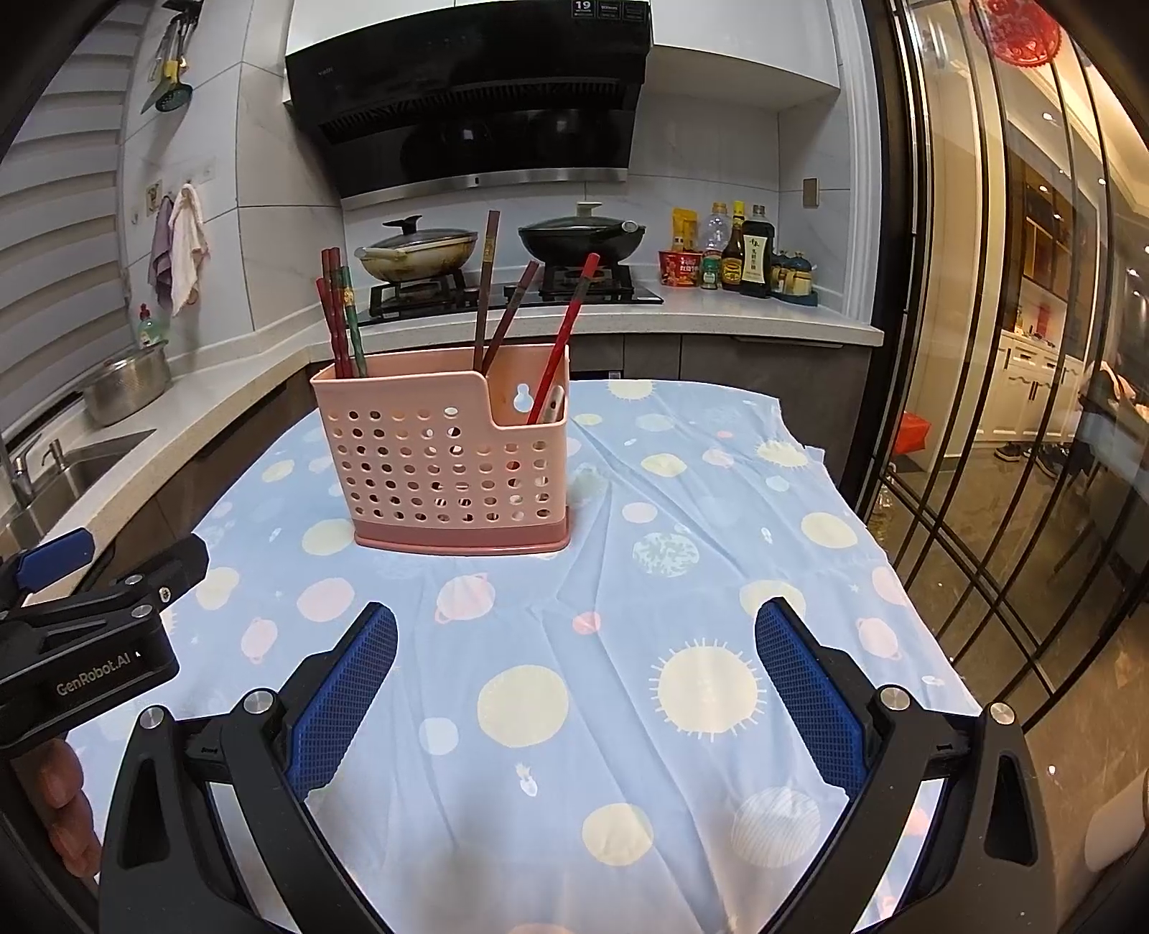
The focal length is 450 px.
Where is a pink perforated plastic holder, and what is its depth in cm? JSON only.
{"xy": [440, 468], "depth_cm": 30.1}
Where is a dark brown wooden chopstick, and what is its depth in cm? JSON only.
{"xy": [480, 310], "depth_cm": 28.3}
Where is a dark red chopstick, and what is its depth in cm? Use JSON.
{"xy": [592, 257], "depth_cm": 29.8}
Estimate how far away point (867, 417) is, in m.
0.980
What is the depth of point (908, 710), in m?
0.058
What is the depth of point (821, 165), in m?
0.884
